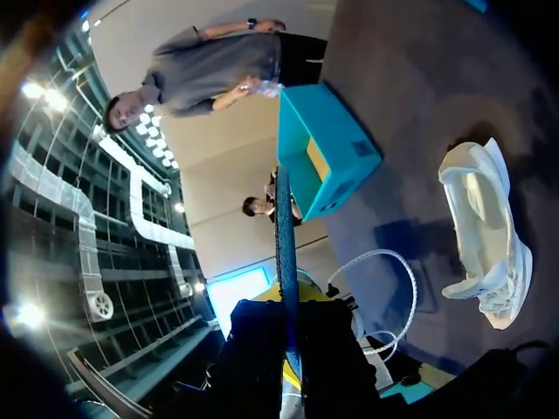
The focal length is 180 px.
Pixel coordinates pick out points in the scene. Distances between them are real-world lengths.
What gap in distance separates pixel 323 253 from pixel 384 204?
5.438ft

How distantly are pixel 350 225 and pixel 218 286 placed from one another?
5.191 ft

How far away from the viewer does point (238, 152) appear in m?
2.182

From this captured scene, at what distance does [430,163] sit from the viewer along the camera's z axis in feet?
0.822

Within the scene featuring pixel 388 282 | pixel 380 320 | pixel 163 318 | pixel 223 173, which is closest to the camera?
pixel 388 282

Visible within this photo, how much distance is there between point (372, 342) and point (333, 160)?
90.8 centimetres

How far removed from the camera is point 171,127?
1564 mm

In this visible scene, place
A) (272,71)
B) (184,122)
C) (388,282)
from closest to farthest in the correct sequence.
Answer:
(388,282) → (272,71) → (184,122)

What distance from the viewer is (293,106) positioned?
0.396 meters

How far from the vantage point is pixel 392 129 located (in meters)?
0.306

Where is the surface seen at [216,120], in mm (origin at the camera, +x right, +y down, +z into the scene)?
(-879, -1090, 1811)

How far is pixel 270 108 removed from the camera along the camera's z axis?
200.3 centimetres

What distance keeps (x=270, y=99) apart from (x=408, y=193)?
7.022 feet

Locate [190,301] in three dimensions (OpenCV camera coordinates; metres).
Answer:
(-3.299, 2.843, 4.872)

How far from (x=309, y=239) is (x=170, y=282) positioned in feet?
16.239

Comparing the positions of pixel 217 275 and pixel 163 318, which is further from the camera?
pixel 163 318

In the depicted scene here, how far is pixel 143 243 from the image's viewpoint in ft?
12.730

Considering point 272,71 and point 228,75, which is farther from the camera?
point 272,71

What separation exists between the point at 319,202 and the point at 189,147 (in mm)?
2065

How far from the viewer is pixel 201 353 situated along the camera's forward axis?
12.992ft

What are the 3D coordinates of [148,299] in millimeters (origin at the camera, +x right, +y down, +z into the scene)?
(-3844, 2280, 3395)

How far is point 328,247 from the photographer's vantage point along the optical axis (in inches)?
80.14

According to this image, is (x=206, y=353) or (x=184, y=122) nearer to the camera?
(x=184, y=122)
